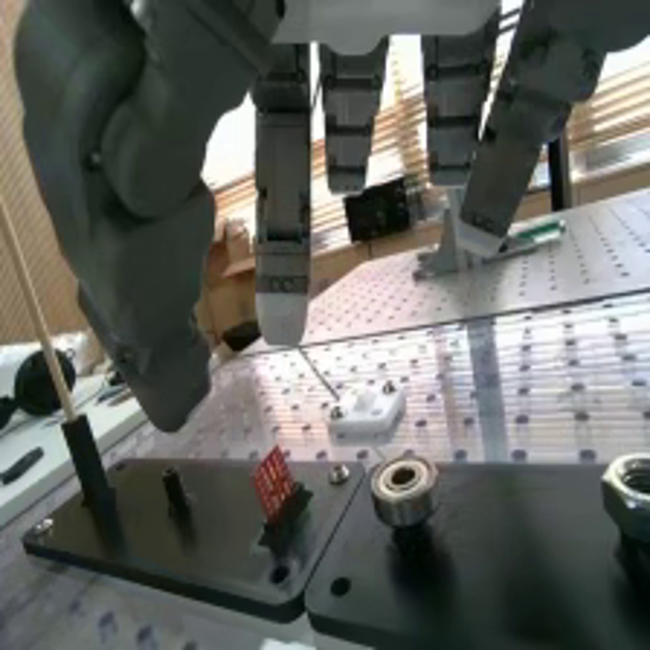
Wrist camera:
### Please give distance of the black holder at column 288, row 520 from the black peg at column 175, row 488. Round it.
Around 3 inches.

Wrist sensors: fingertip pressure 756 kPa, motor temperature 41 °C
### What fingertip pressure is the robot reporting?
The fingertip pressure is 756 kPa.

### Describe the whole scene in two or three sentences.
Dark grey robot fingers hang down from the top of the view over a metal work surface dotted with holes. Below them, two black plates hold small parts, including a thin wooden rod, a red board, a round metal bearing and a metal nut. Behind the table are windows with bright light coming through horizontal blinds.

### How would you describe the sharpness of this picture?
The picture is rather soft and low in resolution, so fine details are blurred.

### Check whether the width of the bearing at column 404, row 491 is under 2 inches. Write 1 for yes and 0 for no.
1

